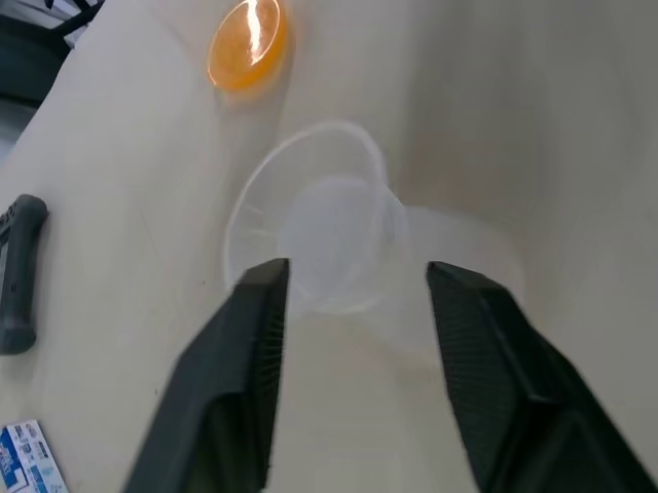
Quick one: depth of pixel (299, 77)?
roughly 34.7 centimetres
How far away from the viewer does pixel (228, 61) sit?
roughly 40.2 centimetres
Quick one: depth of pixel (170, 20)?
roughly 53.3 centimetres
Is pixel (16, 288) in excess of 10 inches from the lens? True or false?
true
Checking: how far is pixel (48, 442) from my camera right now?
roughly 45.8 centimetres
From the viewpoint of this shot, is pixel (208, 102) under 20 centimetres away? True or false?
false
